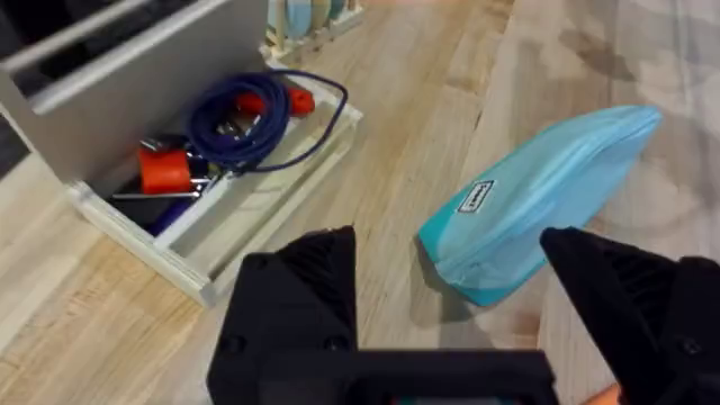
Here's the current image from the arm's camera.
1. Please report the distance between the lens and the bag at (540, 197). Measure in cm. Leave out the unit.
24.4
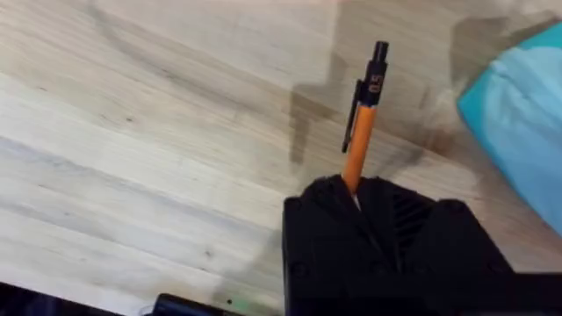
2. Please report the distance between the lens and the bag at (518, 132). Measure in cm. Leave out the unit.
19.7
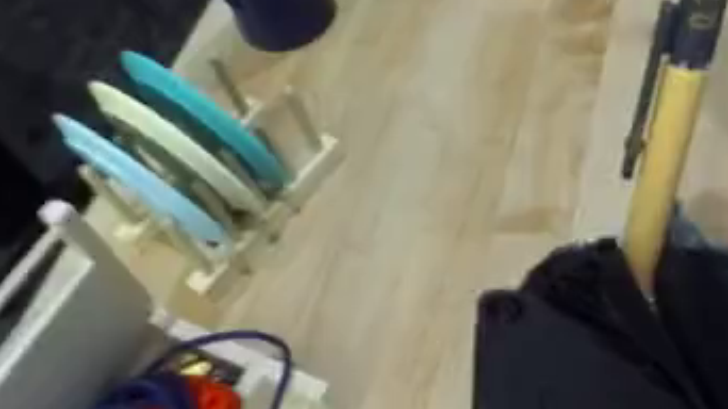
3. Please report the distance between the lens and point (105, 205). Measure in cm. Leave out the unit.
52.9
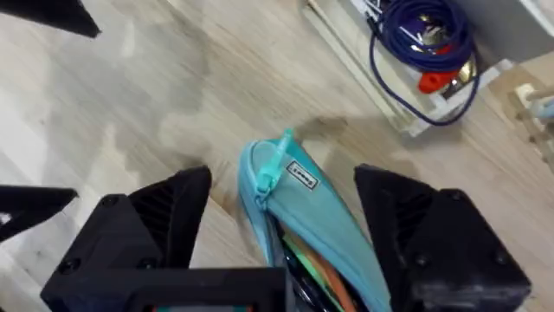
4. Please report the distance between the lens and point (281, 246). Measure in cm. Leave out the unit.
26.8
